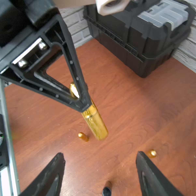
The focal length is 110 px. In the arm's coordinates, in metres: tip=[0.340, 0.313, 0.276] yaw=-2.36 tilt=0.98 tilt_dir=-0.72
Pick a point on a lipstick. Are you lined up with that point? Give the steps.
Lipstick: at (94, 121)
Spot straight below the gripper: (110, 161)
Offset right in the image ≈ -0.011 m
Offset up in the image ≈ 0.037 m
Image right, in the arm's axes = (cos(yaw), sin(yaw)) = (cos(-2.36), sin(-2.36)) = (-0.710, -0.704)
Image up, in the arm's axes = (-sin(yaw), cos(yaw)) = (0.704, -0.710)
Move = offset right × image right + offset up × image up = -0.011 × (-0.710, -0.704) + 0.037 × (0.704, -0.710) = (0.034, -0.019) m
Goal = tip + move = (0.340, 0.313) + (0.034, -0.019) = (0.374, 0.294) m
Length of the move = √(0.034² + (-0.019)²) = 0.039 m
Lined up (within 0.02 m)? 0.039 ≥ 0.02, so no
